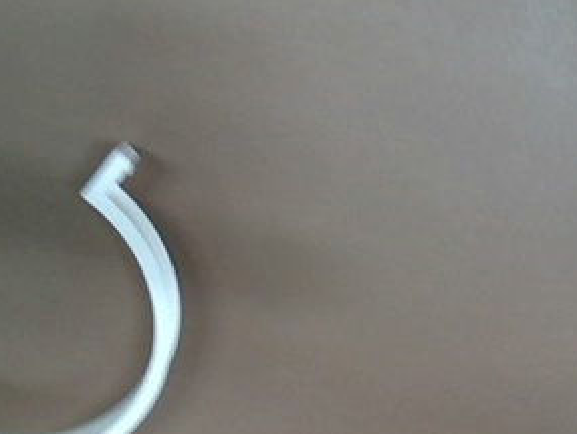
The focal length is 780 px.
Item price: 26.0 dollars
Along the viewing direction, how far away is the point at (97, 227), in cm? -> 37.0 cm
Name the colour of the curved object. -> White
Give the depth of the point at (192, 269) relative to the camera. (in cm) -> 37.6 cm
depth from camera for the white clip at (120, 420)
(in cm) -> 37.8 cm
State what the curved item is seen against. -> The curved white item is seen against a plain brown surface.
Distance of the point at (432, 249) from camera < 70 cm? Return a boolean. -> True
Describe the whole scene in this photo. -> A curved white object, possibly plastic, with a short angled end enters from the lower left against a plain brown surface. The rest of the view is empty, and the picture is slightly blurry with soft shadows.
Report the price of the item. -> 26.0 dollars
